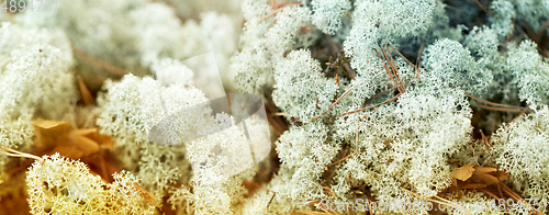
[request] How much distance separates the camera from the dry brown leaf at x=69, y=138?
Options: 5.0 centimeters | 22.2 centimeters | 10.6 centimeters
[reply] 22.2 centimeters
